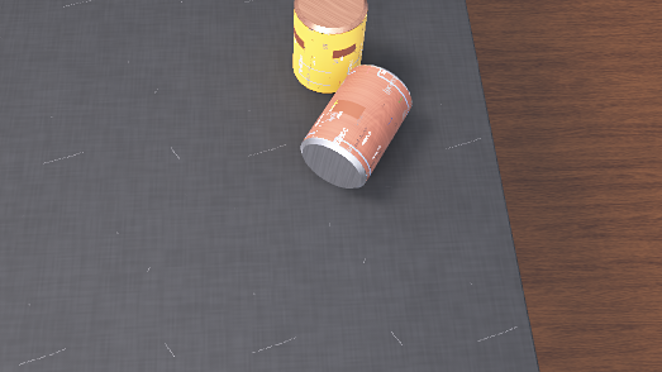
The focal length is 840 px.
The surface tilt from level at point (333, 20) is 1 deg.
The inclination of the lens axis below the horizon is 61 deg.
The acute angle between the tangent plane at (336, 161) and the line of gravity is 0 deg.
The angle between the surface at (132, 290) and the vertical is 90 deg.
